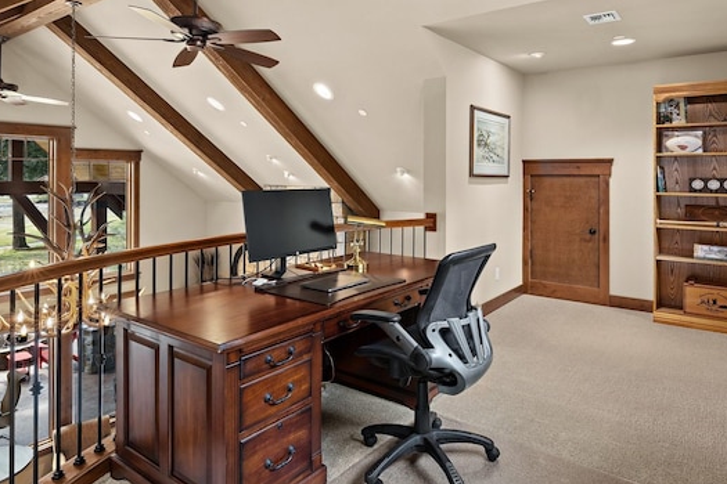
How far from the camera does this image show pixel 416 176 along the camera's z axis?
564 cm

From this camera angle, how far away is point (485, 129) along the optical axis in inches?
205

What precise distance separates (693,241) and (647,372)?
6.72 ft

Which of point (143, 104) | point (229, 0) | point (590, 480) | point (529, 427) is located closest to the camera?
point (590, 480)

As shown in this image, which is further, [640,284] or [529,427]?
[640,284]

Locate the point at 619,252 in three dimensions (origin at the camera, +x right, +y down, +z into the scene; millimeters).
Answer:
(2634, 107, 5590)

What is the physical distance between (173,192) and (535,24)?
6662mm

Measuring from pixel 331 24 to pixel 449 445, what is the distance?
330 centimetres

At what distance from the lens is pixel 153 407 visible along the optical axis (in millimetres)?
2281

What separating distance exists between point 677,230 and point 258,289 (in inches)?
170

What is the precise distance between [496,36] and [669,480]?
3.40m

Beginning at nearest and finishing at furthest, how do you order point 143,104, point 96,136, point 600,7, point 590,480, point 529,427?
point 590,480 → point 529,427 → point 600,7 → point 143,104 → point 96,136

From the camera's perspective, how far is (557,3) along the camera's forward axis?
3.57m

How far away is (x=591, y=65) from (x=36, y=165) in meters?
6.92

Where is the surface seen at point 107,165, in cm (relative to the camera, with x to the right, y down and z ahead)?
(-381, -114, 838)

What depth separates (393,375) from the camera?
2.47 meters

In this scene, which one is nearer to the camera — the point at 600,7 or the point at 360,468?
the point at 360,468

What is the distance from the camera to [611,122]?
5.50 m

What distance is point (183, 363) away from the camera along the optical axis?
6.93ft

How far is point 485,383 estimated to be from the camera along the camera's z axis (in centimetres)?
354

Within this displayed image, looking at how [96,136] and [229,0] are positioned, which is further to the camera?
[96,136]

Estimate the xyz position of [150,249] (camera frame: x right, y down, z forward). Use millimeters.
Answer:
(-1031, 38, 2710)

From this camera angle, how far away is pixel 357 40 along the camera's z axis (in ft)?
14.8
